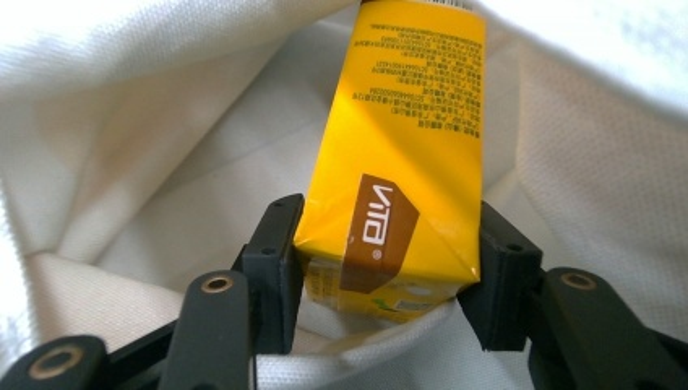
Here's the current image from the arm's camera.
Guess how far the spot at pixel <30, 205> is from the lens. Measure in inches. Close to 3.9 in.
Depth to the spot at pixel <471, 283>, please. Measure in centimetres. It's about 7.3 cm away.
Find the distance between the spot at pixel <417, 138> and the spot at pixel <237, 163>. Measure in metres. It comes to 0.111 m.
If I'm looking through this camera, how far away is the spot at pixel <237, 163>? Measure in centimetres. The depth is 17.0 cm.
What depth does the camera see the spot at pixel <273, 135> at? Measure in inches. Around 6.9 in.
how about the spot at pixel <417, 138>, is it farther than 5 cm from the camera Yes
